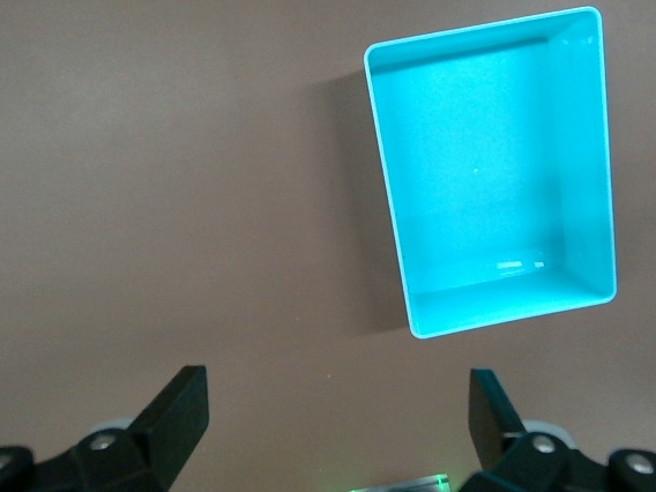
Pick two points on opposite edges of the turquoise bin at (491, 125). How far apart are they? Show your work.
Real size ≈ 25.4 cm
Opposite edges: (387, 192), (607, 154)
Size in pixels = √((607 - 387)² + (192 - 154)²) = 223 px
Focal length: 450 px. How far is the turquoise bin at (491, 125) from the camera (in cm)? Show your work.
Depth = focal length · real size / size in pixels = 450 · 25.4 / 223 = 51.3 cm
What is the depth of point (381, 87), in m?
0.542
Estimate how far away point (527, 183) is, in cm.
57.3
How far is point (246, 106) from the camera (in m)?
0.539
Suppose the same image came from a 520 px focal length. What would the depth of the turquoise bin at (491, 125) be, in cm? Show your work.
Depth = focal length · real size / size in pixels = 520 · 25.4 / 223 = 59.2 cm
